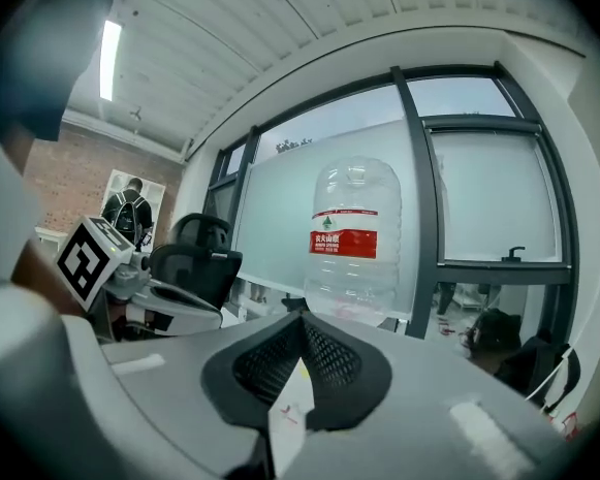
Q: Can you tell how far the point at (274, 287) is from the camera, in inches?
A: 46.8
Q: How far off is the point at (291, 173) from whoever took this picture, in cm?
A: 124.7
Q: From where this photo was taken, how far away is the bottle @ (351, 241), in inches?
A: 11.9
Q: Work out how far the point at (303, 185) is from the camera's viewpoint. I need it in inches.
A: 45.5
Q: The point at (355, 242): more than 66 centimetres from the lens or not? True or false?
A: False
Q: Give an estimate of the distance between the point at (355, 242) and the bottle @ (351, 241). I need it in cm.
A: 0.8
